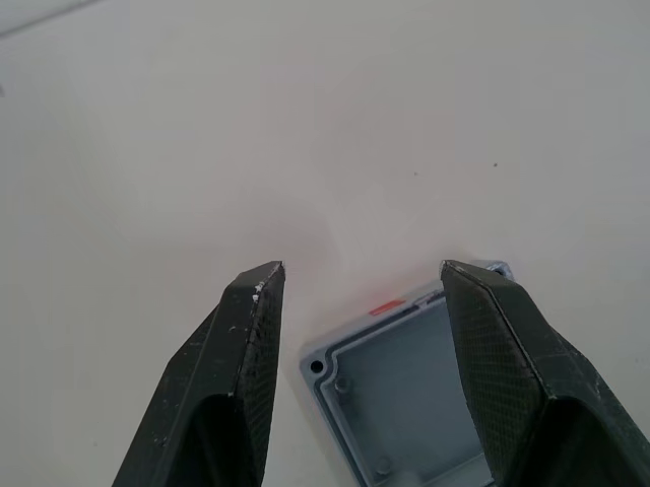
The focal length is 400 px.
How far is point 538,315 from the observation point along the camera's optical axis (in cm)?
6.6

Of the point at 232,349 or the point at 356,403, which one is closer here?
the point at 232,349

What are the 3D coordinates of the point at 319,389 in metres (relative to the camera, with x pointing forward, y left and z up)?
(0.135, 0.002, -0.050)

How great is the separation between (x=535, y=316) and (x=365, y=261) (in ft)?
0.250

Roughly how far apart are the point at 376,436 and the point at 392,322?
39 mm

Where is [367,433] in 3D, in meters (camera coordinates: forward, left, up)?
(0.135, -0.014, -0.065)

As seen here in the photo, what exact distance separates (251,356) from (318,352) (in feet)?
0.245

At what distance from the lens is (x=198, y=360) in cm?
6.2

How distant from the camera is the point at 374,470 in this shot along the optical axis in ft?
0.445

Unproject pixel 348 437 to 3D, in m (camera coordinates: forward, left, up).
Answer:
(0.135, -0.008, -0.067)

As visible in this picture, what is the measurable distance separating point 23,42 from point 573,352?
0.178 meters

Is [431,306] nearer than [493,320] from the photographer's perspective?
No

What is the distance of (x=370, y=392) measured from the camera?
134 millimetres

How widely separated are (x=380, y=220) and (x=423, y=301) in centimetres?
3.2

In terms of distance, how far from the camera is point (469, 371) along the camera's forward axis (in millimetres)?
82

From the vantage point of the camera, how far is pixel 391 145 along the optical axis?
0.466 ft

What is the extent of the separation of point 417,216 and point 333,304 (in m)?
0.043

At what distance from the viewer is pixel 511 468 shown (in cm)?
6.3

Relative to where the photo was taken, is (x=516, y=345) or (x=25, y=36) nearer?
(x=516, y=345)

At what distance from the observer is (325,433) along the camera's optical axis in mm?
136

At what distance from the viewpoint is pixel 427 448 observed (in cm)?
13.6
